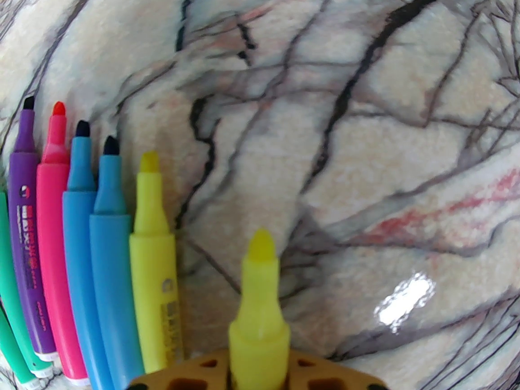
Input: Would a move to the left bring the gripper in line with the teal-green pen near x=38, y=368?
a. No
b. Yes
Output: b
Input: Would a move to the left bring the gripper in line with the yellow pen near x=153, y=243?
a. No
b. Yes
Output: b
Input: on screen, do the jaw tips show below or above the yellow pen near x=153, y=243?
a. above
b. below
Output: b
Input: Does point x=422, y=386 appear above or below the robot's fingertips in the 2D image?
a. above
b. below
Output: b
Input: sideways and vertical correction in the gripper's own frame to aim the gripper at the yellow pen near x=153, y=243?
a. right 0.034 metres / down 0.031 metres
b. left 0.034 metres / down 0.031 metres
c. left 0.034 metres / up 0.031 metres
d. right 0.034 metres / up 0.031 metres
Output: c
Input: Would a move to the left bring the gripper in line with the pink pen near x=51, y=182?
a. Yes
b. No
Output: a
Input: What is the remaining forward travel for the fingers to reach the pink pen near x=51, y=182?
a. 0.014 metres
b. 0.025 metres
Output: b
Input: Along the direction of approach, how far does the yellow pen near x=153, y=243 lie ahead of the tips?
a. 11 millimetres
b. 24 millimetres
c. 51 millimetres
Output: a
